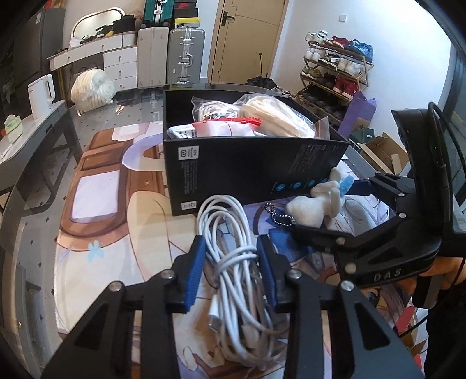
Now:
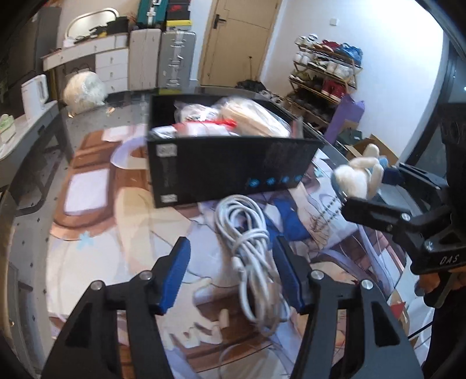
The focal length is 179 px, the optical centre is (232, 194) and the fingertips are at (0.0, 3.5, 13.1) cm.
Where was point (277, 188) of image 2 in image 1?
[302, 192]
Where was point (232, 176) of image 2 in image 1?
[258, 181]
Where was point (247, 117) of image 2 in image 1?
[272, 115]
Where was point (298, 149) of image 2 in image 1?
[326, 151]
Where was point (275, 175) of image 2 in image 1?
[301, 179]
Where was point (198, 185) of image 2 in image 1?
[220, 190]
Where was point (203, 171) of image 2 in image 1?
[227, 175]
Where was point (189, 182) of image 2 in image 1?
[210, 187]
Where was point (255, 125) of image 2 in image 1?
[281, 124]
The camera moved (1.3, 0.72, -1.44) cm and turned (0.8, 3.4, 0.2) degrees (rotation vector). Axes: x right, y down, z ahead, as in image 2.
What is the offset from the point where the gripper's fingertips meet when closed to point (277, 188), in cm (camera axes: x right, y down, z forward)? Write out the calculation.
Match in image 1: (302, 192)
Lens distortion: too large to triangulate
Depth ≈ 21.0 cm
Right of the camera = (x − centre x) × depth / focal length = (277 − 232) × 21.0 / 179 = 5.3 cm
Down from the camera = (y − centre y) × depth / focal length = (188 − 194) × 21.0 / 179 = -0.7 cm
Offset = (right, down, depth) − fingertips = (5.3, -0.7, 21.0) − (0.0, 3.5, 13.1) = (5.3, -4.2, 7.9) cm
If I closed now, would that point be between the fingertips? no
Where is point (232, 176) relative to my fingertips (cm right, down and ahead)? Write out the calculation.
Match in image 1: (258, 181)
Lens distortion: small
Corrected for the turn = (258, 181) rotated by (-0.8, -3.4, -0.2) degrees = (247, 184)
Shift in x = 247 − 232 = 15 px
Pixels from centre = 247 − 232 = 15 px
Depth = (focal length × move right − pixels from centre × move ahead) / shift = (179 × 1.3 − 15 × (-1.44)) / 15 = (232.7 − (-21.6)) / 15 = 254.3 / 15 = 17.0 cm
Right of the camera = (x − centre x) × depth / focal length = (232 − 232) × 17.0 / 179 = 0.0 cm
Down from the camera = (y − centre y) × depth / focal length = (176 − 194) × 17.0 / 179 = -1.7 cm
Offset = (right, down, depth) − fingertips = (0.0, -1.7, 17.0) − (0.0, 3.5, 13.1) = (0.0, -5.2, 3.9) cm
If I closed now, would that point be between the fingertips? no
